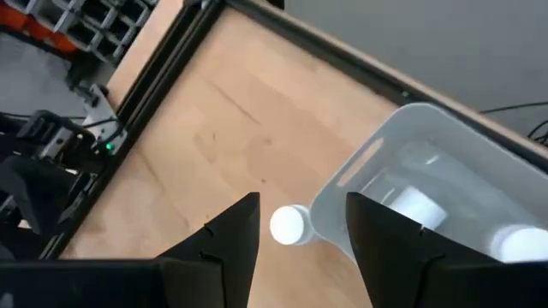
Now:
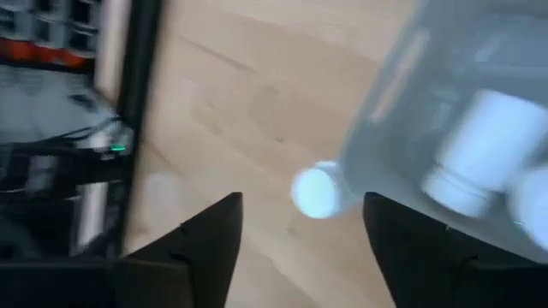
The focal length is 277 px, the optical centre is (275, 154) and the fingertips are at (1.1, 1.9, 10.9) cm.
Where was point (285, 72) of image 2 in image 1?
[282, 131]
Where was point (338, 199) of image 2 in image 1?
[304, 233]
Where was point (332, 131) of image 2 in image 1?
[307, 185]
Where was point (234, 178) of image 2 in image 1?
[212, 202]
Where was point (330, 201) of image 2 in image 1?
[298, 233]
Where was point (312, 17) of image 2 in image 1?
[312, 100]
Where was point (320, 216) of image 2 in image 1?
[289, 243]
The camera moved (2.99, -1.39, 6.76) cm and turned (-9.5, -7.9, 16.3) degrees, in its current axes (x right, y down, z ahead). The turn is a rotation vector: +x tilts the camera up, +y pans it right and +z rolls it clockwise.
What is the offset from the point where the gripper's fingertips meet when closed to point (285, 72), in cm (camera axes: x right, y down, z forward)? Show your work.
Match in image 1: (282, 131)
Lens distortion: small
With the camera's turn undone = (282, 131) rotated by (9.5, 7.9, -16.3) degrees = (307, 77)
Disparity in x = 307 − 285 = 22 px
Pixels from centre = 307 − 275 = 32 px
Depth = (focal length × move right − pixels from centre × move ahead) / disparity = (277 × 2.99 − 32 × 6.76) / 22 = (828.23 − 216.32) / 22 = 611.91 / 22 = 27.8 cm
Right of the camera = (x − centre x) × depth / focal length = (285 − 275) × 27.8 / 277 = 1.0 cm
Down from the camera = (y − centre y) × depth / focal length = (72 − 154) × 27.8 / 277 = -8.2 cm
From the fingertips = (right, down, depth) − fingertips = (1.0, -8.2, 27.8) − (1.1, 1.9, 10.9) = (-0.1, -10.1, 16.9) cm
If I closed now, would that point be between the fingertips? no
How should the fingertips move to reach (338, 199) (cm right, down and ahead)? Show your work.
Match in image 1: (304, 233)
Lens distortion: small
With the camera's turn undone = (304, 233) rotated by (9.5, 7.9, -16.3) degrees = (356, 171)
Disparity in y = 171 − 199 = -28 px
Pixels from centre = 171 − 154 = 17 px
Depth = (focal length × move down − pixels from centre × move ahead) / disparity = (277 × (-1.39) − 17 × 6.76) / (-28) = (-385.03 − 114.92) / (-28) = -499.95 / (-28) = 17.9 cm
Right of the camera = (x − centre x) × depth / focal length = (338 − 275) × 17.9 / 277 = 4.1 cm
Down from the camera = (y − centre y) × depth / focal length = (199 − 154) × 17.9 / 277 = 2.9 cm
From the fingertips = (right, down, depth) − fingertips = (4.1, 2.9, 17.9) − (1.1, 1.9, 10.9) = (3.0, 1.0, 7.0) cm
If I closed now, would that point be between the fingertips? no
